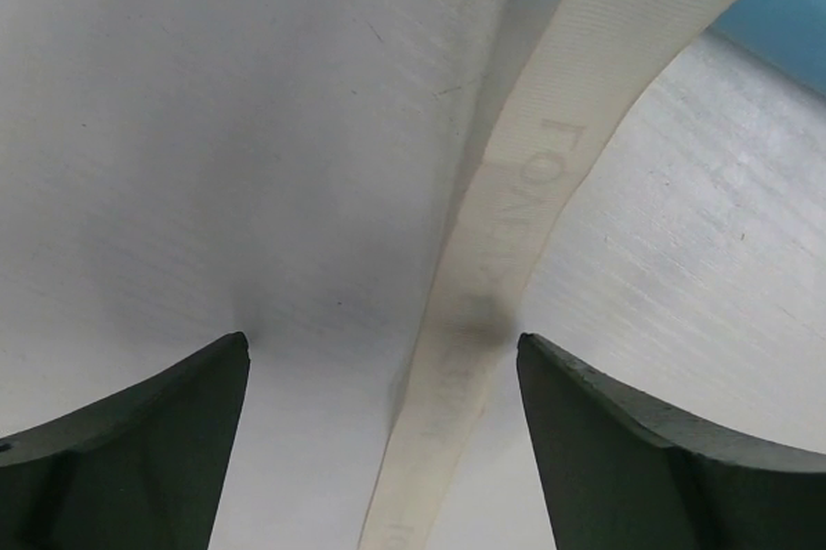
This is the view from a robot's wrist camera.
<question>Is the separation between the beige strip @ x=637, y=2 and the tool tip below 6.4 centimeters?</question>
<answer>Nope.</answer>
